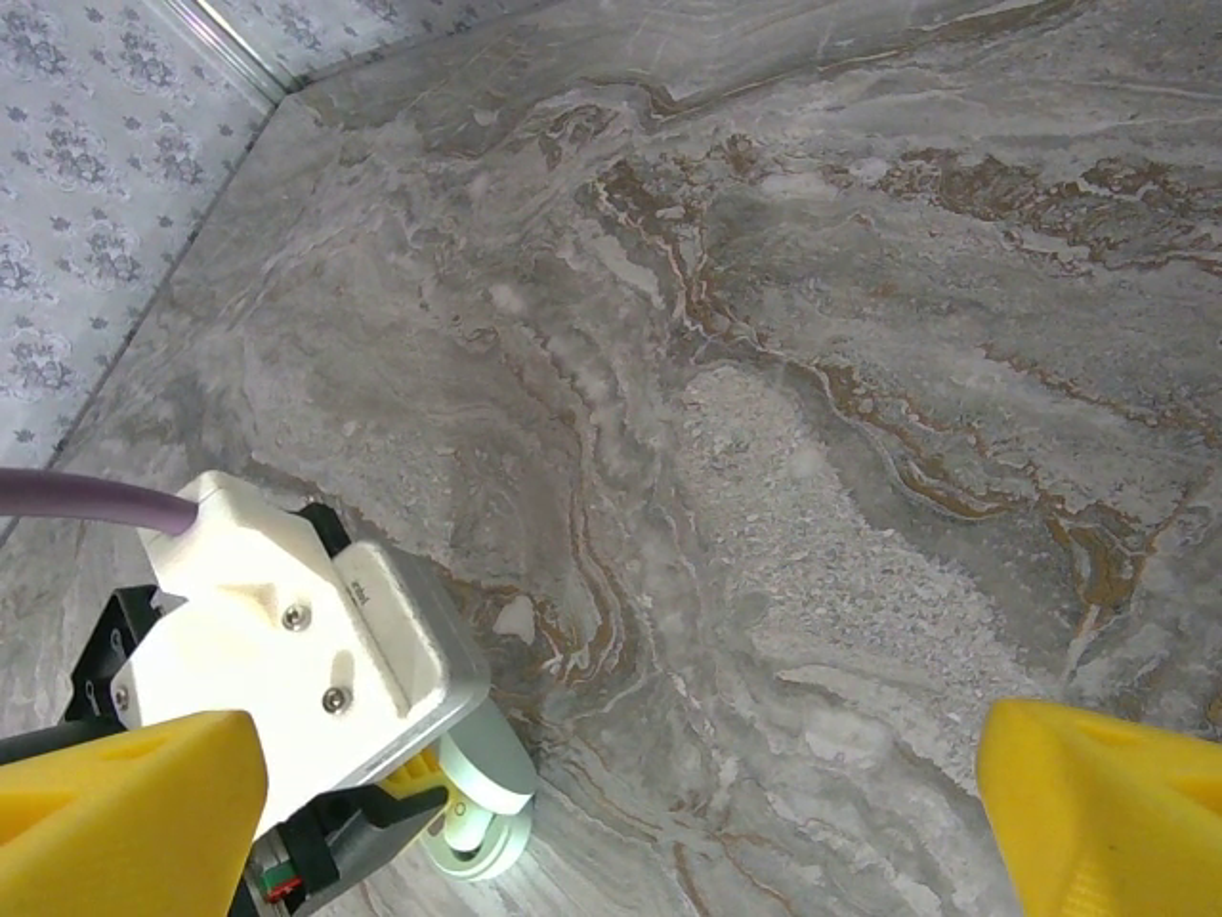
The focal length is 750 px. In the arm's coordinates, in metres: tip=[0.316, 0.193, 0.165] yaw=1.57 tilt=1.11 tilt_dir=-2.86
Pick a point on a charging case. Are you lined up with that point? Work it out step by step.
Charging case: at (472, 818)
Spot straight below the gripper: (890, 851)
Error right in the picture ≈ -0.124 m
Error up in the picture ≈ 0.015 m
Picture right, in the arm's axes = (cos(yaw), sin(yaw)) = (cos(1.57), sin(1.57)) = (0.001, 1.000)
Picture up, in the arm's axes = (-sin(yaw), cos(yaw)) = (-1.000, 0.001)
Move = error right × picture right + error up × picture up = -0.124 × (0.001, 1.000) + 0.015 × (-1.000, 0.001) = (-0.015, -0.124) m
Target = tip + move = (0.316, 0.193) + (-0.015, -0.124) = (0.301, 0.069) m
Distance to move = √((-0.015)² + (-0.124)²) = 0.125 m
Lined up (within 0.02 m)? 0.125 ≥ 0.02, so no
